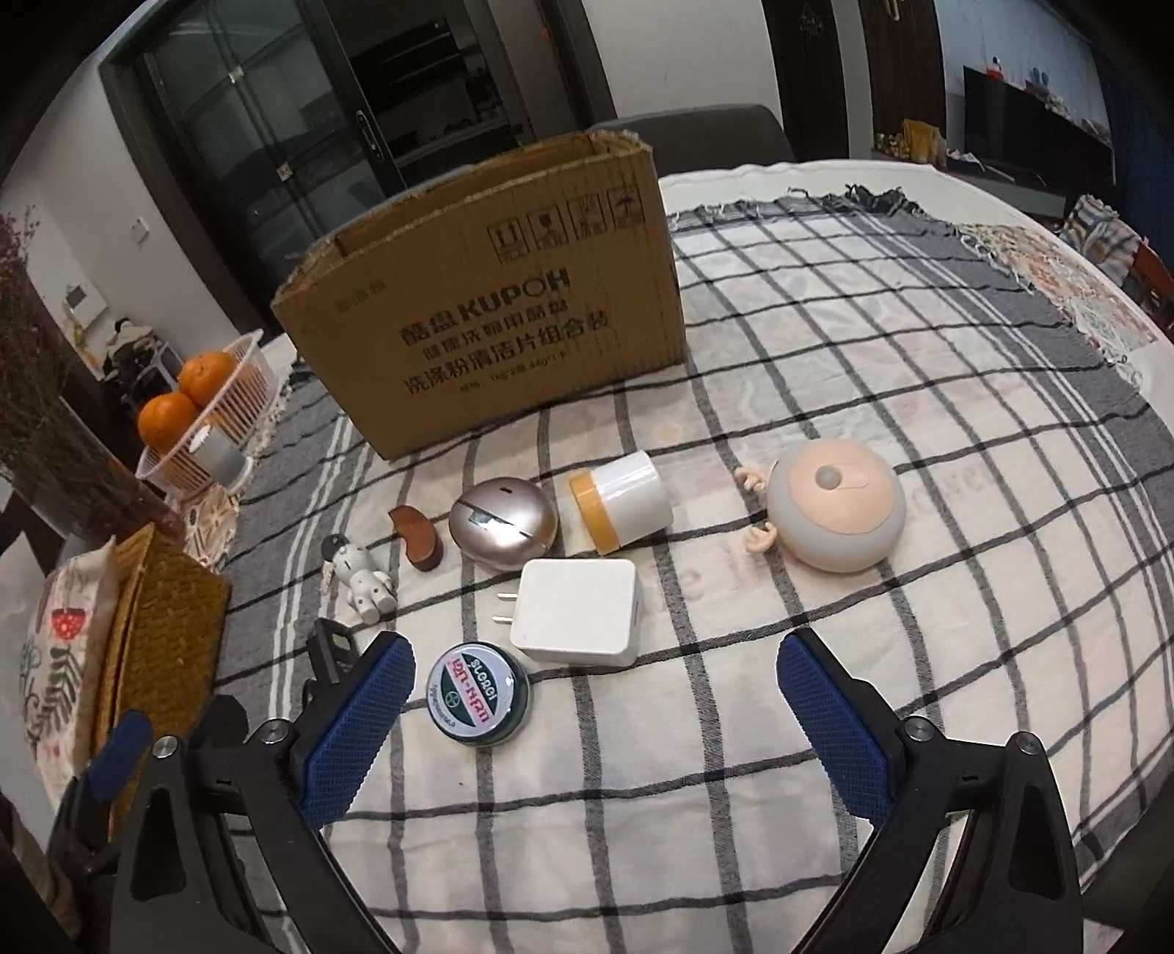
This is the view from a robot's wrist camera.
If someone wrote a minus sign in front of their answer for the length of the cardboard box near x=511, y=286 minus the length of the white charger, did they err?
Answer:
Yes
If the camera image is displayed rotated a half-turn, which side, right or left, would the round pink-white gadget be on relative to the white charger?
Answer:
Left
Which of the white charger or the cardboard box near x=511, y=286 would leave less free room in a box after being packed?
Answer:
The cardboard box
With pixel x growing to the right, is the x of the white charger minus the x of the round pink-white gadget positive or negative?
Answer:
Negative
